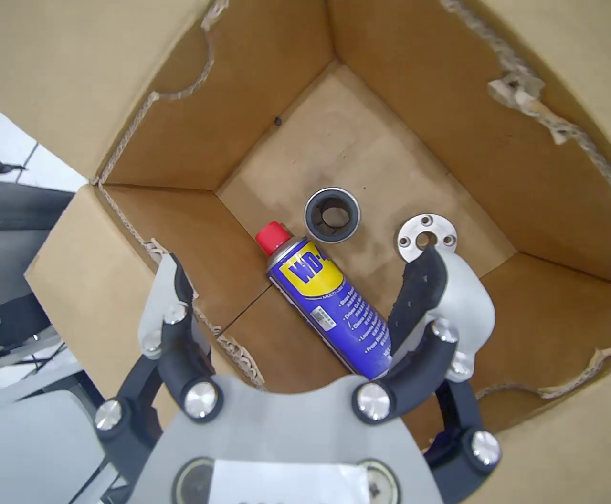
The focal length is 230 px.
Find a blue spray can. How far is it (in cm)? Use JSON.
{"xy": [329, 305], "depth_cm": 22.7}
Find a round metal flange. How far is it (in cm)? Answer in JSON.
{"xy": [427, 238], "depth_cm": 24.0}
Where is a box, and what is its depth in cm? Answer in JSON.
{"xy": [405, 71], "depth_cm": 16.5}
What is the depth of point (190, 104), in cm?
16.7
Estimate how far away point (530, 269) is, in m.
0.199
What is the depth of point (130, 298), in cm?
16.1
